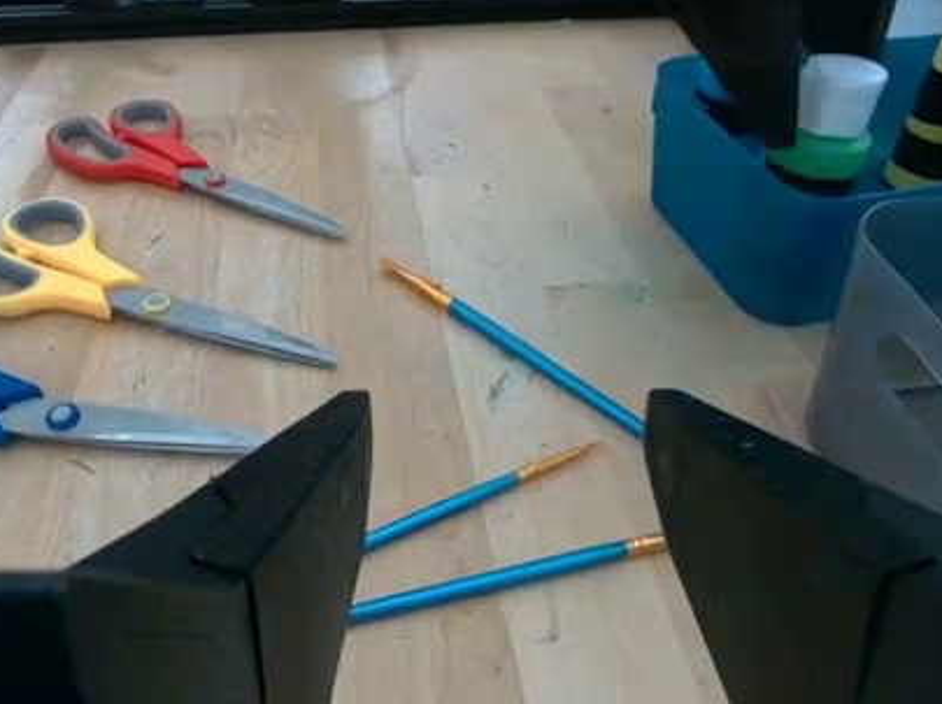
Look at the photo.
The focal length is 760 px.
Operator: After mirroring the image left-to-right, is the blue bin at (768,235) on the left or right side?
Robot: left
Operator: To centre the yellow-handled scissors at (66,277) in a zoomed-in view, which direction should the view window pan, right or left?
Robot: left
